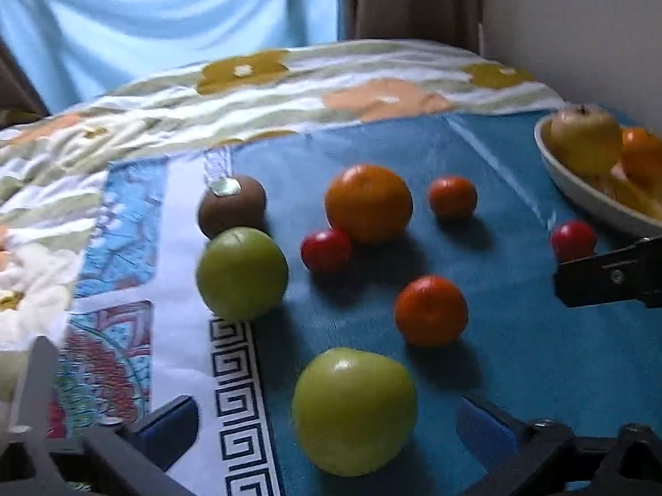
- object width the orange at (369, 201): 58 millimeters
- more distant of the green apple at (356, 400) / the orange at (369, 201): the orange
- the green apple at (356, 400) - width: 51 millimeters
